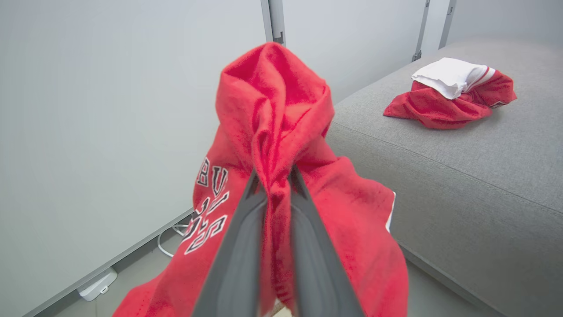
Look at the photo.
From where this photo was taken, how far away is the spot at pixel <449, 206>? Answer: From the viewpoint of this photo, the spot at pixel <449, 206> is 34.7 centimeters away.
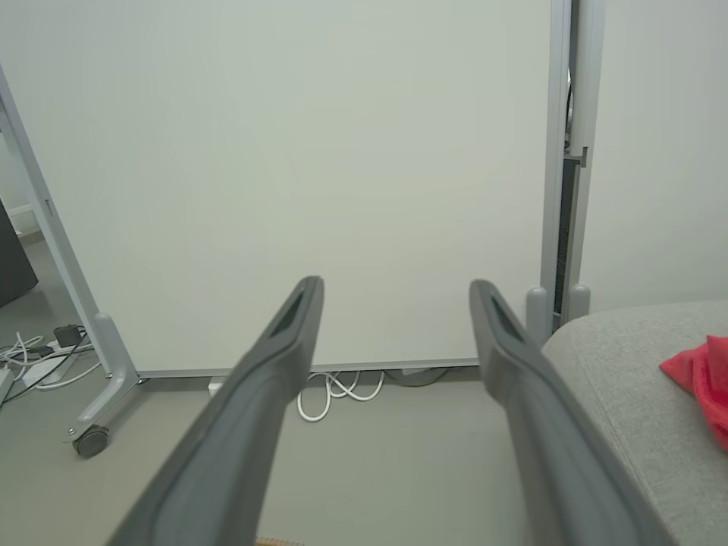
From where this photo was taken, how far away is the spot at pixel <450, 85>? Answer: From the viewpoint of this photo, the spot at pixel <450, 85> is 58.8 centimeters away.
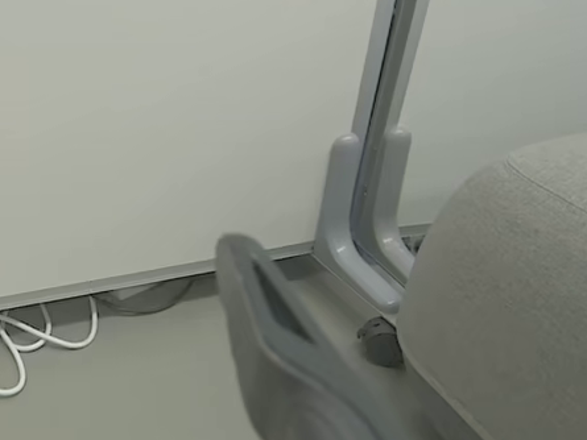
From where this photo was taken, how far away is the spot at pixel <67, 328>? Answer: From the viewpoint of this photo, the spot at pixel <67, 328> is 82.8 centimeters away.
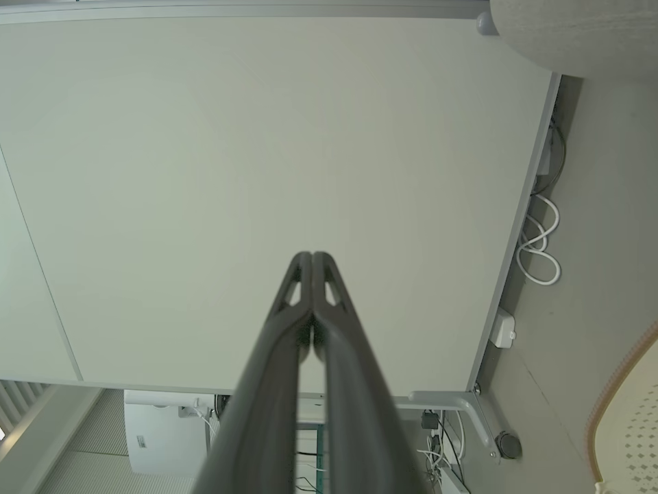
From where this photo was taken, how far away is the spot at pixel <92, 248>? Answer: From the viewpoint of this photo, the spot at pixel <92, 248> is 79.7 centimeters away.
